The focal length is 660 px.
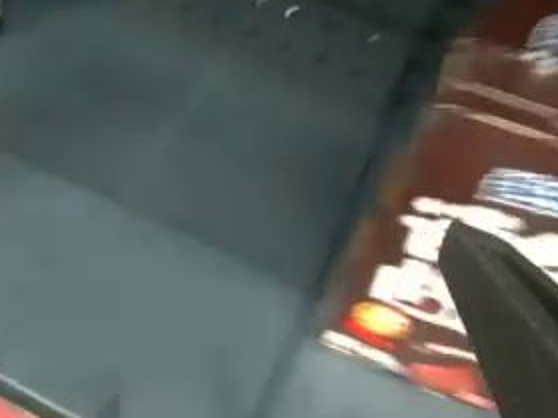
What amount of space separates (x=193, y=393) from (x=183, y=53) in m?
0.23

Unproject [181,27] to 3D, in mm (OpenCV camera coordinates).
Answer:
(-66, -120, 438)

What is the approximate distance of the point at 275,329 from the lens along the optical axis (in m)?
0.30

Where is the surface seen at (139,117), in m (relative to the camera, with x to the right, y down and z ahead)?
(-0.081, -0.053, 0.374)

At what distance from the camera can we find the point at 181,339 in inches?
11.29

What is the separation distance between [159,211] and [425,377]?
14.7 cm

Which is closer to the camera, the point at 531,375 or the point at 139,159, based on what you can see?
the point at 531,375

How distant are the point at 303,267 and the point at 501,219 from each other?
123mm

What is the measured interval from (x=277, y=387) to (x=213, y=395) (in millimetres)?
29

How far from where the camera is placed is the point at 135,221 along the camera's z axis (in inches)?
12.74

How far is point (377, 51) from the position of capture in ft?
1.33

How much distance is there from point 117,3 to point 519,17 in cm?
26.3

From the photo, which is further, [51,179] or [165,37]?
[165,37]

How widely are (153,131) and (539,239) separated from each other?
0.21m

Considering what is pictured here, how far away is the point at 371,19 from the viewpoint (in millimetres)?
397

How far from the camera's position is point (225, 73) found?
1.374 feet

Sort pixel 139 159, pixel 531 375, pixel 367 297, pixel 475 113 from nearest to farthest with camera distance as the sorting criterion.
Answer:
pixel 531 375 → pixel 475 113 → pixel 367 297 → pixel 139 159

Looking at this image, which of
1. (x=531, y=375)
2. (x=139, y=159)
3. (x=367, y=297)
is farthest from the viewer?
(x=139, y=159)

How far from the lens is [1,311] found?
270 mm

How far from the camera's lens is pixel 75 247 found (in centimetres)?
30.3

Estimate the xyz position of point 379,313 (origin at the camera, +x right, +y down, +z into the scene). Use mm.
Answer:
(39, 43, 278)

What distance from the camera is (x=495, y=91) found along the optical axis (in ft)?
0.72

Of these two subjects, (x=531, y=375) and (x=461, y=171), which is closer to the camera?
(x=531, y=375)
